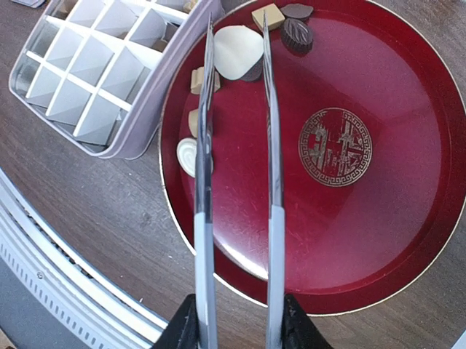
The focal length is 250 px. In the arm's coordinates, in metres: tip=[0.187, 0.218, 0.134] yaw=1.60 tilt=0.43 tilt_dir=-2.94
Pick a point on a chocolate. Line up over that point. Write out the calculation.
Chocolate: pixel (296, 34)
Where the gripper would land: (251, 236)
Offset right in the picture ≈ 0.046 m
Offset up in the picture ≈ 0.177 m
Picture right, in the arm's axes = (cos(yaw), sin(yaw)) = (cos(1.60), sin(1.60)) = (-0.029, 1.000)
Picture up, in the arm's axes = (-sin(yaw), cos(yaw)) = (-1.000, -0.029)
Move = offset right × picture right + offset up × picture up = 0.046 × (-0.029, 1.000) + 0.177 × (-1.000, -0.029) = (-0.178, 0.041) m
New position = tip + move = (0.187, 0.218) + (-0.178, 0.041) = (0.009, 0.259) m
Distance to move = √((-0.178)² + 0.041²) = 0.183 m
Lined up to begin with (within 0.02 m)? 0.183 ≥ 0.02, so no
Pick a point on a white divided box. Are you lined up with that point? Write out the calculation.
White divided box: pixel (91, 57)
Where the gripper would land: (251, 236)
Offset right in the picture ≈ -0.145 m
Offset up in the picture ≈ 0.168 m
Picture right, in the arm's axes = (cos(yaw), sin(yaw)) = (cos(1.60), sin(1.60)) = (-0.029, 1.000)
Picture up, in the arm's axes = (-sin(yaw), cos(yaw)) = (-1.000, -0.029)
Move = offset right × picture right + offset up × picture up = -0.145 × (-0.029, 1.000) + 0.168 × (-1.000, -0.029) = (-0.164, -0.150) m
New position = tip + move = (0.187, 0.218) + (-0.164, -0.150) = (0.023, 0.068) m
Distance to move = √((-0.164)² + (-0.150)²) = 0.222 m
Lined up (within 0.02 m)? 0.222 ≥ 0.02, so no
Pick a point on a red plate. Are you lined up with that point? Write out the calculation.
Red plate: pixel (373, 109)
Where the gripper would land: (251, 236)
Offset right in the picture ≈ 0.116 m
Offset up in the picture ≈ 0.112 m
Picture right, in the arm's axes = (cos(yaw), sin(yaw)) = (cos(1.60), sin(1.60)) = (-0.029, 1.000)
Picture up, in the arm's axes = (-sin(yaw), cos(yaw)) = (-1.000, -0.029)
Move = offset right × picture right + offset up × picture up = 0.116 × (-0.029, 1.000) + 0.112 × (-1.000, -0.029) = (-0.115, 0.113) m
New position = tip + move = (0.187, 0.218) + (-0.115, 0.113) = (0.072, 0.331) m
Distance to move = √((-0.115)² + 0.113²) = 0.161 m
Lined up (within 0.02 m)? 0.161 ≥ 0.02, so no
